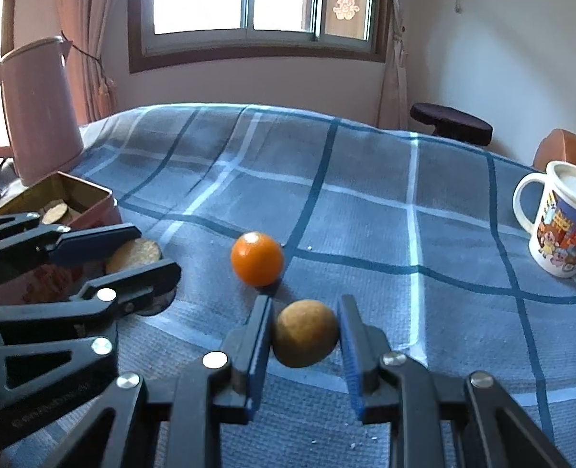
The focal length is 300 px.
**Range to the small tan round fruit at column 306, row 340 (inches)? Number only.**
4.0

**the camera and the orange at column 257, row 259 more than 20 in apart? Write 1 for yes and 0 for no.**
0

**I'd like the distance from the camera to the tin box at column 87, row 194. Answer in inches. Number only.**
9.6

